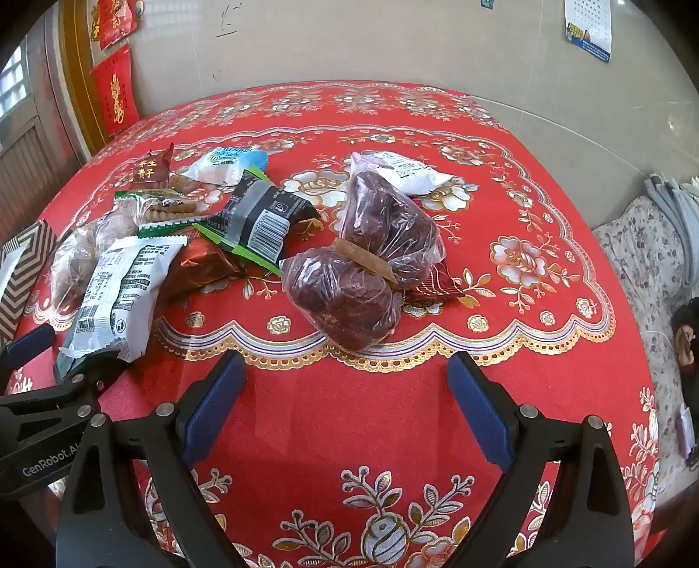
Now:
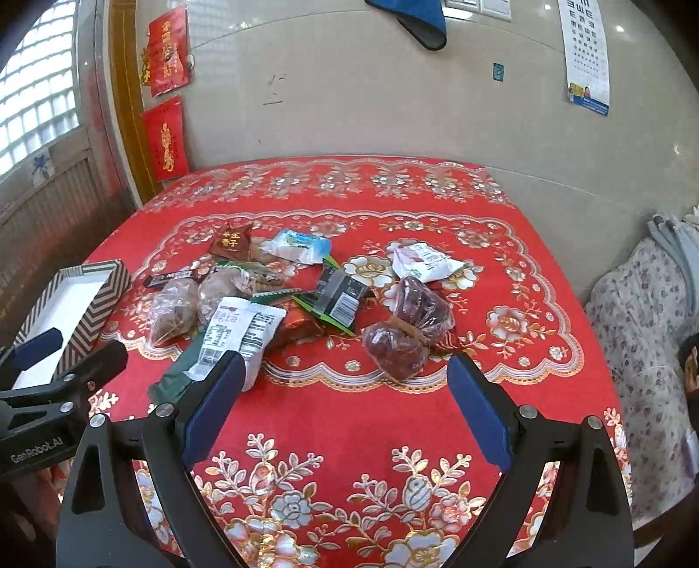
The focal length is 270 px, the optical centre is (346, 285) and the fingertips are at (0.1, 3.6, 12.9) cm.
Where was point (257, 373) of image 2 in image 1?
[148, 336]
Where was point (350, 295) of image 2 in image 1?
[276, 213]
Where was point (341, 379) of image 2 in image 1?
[261, 347]
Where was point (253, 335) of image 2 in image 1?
[138, 273]
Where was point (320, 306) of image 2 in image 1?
[233, 234]
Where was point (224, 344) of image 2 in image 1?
[103, 294]
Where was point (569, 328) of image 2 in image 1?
[594, 275]
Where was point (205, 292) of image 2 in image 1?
[102, 234]
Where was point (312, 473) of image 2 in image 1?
[219, 500]
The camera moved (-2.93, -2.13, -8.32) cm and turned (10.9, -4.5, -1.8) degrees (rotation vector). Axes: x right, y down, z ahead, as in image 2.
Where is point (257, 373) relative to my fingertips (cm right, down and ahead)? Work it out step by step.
Match in image 1: (148, 336)
Lens distortion: too large to triangulate
Depth by eye ≈ 19.1 cm
Right of the camera ≈ -6.8 cm
Down from the camera ≈ 6.7 cm
Offset = (right, down, depth) - fingertips = (-6.8, 6.7, 19.1) - (0.1, 3.6, 12.9) = (-6.9, 3.1, 6.2) cm
Is that point where the fingertips would close? no
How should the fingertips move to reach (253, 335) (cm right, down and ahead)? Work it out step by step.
Match in image 1: (138, 273)
Lens distortion: too large to triangulate
Depth by eye ≈ 19.2 cm
Right of the camera ≈ -7.0 cm
Down from the camera ≈ 3.7 cm
Offset = (right, down, depth) - fingertips = (-7.0, 3.7, 19.2) - (0.1, 3.6, 12.9) = (-7.1, 0.1, 6.3) cm
Is that point where the fingertips would close? no
